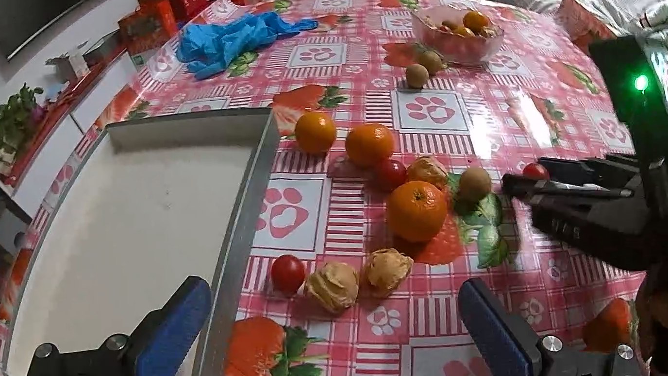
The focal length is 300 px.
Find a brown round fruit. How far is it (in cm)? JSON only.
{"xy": [418, 76], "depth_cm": 28.5}
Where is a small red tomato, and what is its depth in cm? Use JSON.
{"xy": [288, 273], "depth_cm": 17.1}
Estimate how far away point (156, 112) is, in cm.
32.3
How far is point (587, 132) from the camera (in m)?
0.243
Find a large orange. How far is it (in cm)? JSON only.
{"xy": [418, 203], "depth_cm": 17.3}
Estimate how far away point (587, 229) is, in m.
0.105
